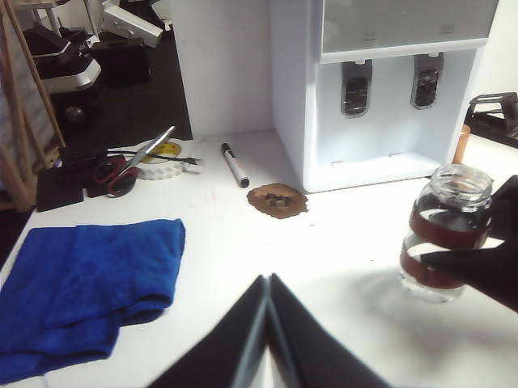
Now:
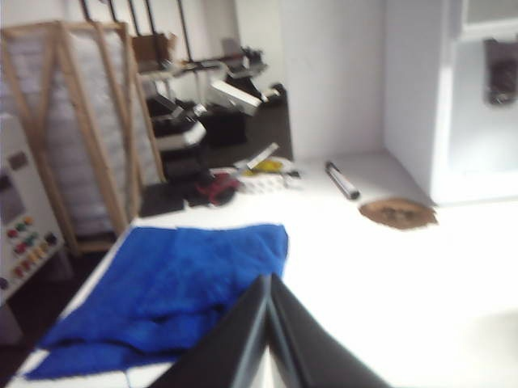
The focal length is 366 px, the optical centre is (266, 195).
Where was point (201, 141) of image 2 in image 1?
[96, 80]
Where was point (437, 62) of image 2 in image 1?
[304, 78]
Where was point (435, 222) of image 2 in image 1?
[306, 210]
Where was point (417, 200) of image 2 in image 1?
[294, 187]
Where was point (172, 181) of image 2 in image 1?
[68, 170]
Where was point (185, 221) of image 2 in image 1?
[85, 216]
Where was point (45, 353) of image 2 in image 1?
out of view
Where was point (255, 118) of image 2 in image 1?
[158, 50]
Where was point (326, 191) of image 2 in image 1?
[221, 176]
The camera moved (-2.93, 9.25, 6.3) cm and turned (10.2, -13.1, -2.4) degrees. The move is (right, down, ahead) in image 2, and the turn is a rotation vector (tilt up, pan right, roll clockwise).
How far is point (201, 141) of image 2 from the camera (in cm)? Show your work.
Match in image 1: (96, 80)
Lens distortion: small
Corrected for the turn = (96, 80) rotated by (-10.2, 13.1, 2.4) degrees = (197, 150)
Parallax in y = 150 − 141 = 9 px, too small to triangulate
Depth by eye ≈ 352.2 cm
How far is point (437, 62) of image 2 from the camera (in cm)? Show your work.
Match in image 1: (304, 78)
Lens distortion: small
Corrected for the turn = (304, 78) rotated by (-10.2, 13.1, 2.4) degrees = (393, 146)
Parallax in y = 146 − 62 = 84 px
Pixels from centre = 146 − 195 = -49 px
Depth = (focal length × move down − pixels from centre × move ahead) ÷ parallax = (366 × 9.25 − (-49) × 6.3) ÷ 84 = (3385.5 − (-308.7)) ÷ 84 = 3694.2 ÷ 84 = 44.0 cm
